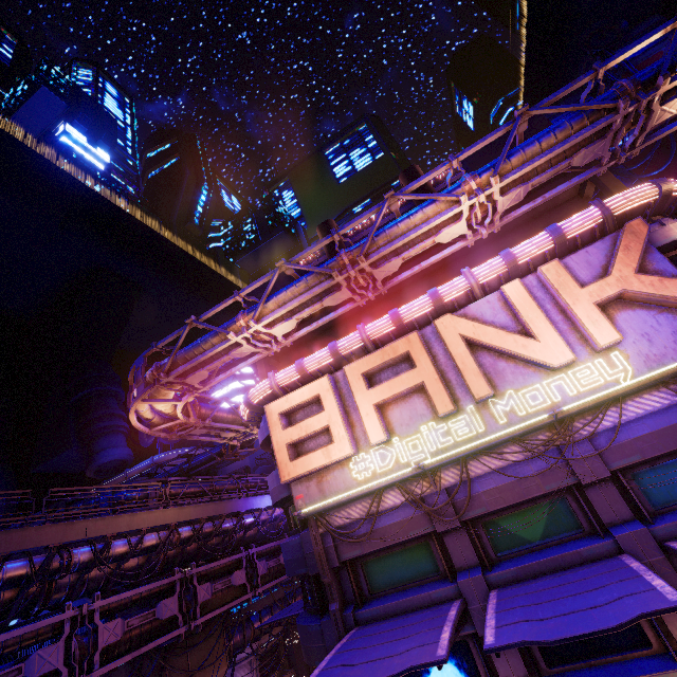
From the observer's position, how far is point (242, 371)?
5647 centimetres

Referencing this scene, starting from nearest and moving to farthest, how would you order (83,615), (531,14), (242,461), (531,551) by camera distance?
(531,551), (83,615), (242,461), (531,14)

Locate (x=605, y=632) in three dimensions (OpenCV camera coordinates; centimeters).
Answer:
(524, 576, 664)

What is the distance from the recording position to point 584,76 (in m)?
11.0

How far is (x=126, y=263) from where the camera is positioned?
206ft

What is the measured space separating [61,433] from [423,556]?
58621mm

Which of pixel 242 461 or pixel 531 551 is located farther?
pixel 242 461

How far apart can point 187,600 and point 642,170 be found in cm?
6355

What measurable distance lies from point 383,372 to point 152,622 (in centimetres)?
1568

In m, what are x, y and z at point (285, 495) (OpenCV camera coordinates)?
(-2.41, 7.08, 15.27)

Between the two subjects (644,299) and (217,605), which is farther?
(217,605)

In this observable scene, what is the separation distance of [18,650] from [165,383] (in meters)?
9.99

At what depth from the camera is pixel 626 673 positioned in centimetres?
938

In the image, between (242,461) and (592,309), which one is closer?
(592,309)

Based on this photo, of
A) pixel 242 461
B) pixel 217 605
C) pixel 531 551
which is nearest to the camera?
pixel 531 551

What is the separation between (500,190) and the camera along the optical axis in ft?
40.3

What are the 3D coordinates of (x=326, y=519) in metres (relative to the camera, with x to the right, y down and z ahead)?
(-0.49, 7.28, 13.58)

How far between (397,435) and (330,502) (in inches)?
146

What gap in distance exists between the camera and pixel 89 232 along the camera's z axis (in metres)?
56.6

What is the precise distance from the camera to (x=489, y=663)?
1091 centimetres

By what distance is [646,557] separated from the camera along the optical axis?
383 inches

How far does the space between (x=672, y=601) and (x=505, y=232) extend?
15.8 metres

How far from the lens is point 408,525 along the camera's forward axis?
12680 millimetres
